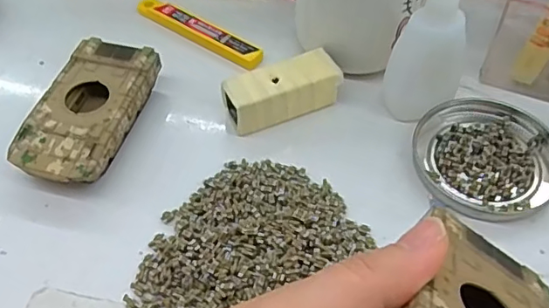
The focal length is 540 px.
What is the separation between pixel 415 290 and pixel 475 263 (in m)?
0.042

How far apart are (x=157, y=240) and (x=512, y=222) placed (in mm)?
181

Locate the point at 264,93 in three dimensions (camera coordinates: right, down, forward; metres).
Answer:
(-0.005, -0.034, 0.305)

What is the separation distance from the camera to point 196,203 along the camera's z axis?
0.281 meters

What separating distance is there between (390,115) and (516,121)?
0.073m

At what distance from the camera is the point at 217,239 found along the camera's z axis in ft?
0.869

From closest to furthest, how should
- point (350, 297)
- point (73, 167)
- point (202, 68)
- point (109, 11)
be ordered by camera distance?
1. point (350, 297)
2. point (73, 167)
3. point (202, 68)
4. point (109, 11)

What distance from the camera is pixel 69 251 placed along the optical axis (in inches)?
10.72

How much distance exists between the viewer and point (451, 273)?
0.167 metres

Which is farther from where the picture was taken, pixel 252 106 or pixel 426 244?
pixel 252 106

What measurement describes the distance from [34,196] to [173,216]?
3.07 inches

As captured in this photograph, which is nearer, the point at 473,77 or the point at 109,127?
the point at 109,127

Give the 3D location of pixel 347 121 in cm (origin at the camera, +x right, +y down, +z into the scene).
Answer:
(4.4, -1.9, 32.6)

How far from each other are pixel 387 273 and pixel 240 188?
0.146 metres

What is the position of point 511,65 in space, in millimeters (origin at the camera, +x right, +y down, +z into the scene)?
(144, -54, 329)

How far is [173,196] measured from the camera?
29.3 centimetres

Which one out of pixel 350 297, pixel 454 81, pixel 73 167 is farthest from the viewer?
pixel 454 81

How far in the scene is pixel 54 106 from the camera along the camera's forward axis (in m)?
0.300

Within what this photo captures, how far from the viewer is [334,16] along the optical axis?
323mm

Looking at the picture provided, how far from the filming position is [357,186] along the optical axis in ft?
1.000

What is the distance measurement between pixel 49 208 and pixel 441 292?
0.706 feet

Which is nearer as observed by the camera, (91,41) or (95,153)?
(95,153)

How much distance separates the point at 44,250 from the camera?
0.894 ft
